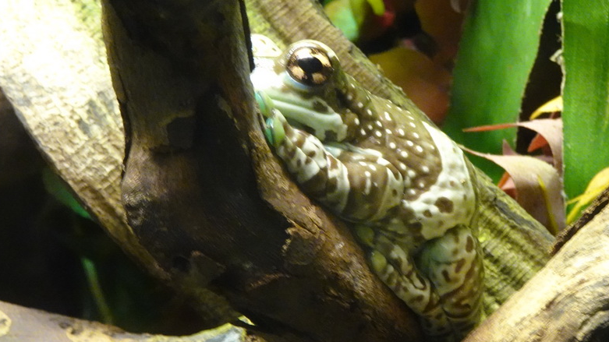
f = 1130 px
How long is the frog at its longest point?
Answer: 68 millimetres
Let me know the depth of the frog.
Answer: 203 millimetres
